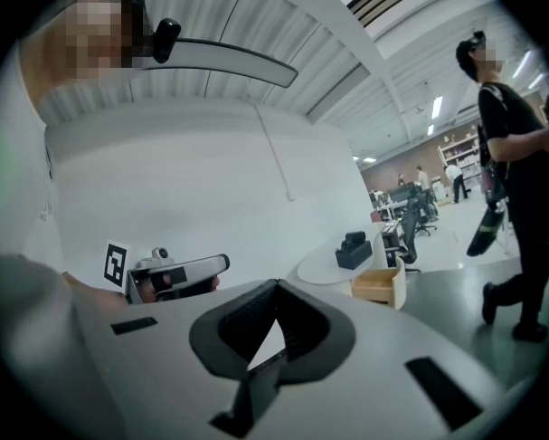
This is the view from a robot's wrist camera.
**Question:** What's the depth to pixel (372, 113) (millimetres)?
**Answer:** roughly 1988 millimetres

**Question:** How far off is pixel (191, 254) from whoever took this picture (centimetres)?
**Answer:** roughly 75.0 centimetres

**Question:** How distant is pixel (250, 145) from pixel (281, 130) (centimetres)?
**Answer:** roughly 52.8 centimetres

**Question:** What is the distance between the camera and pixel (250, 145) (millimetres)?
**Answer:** roughly 1150 millimetres

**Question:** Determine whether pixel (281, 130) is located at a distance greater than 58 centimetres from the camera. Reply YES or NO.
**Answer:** YES

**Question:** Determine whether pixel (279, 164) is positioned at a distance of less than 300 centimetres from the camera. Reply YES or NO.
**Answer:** YES

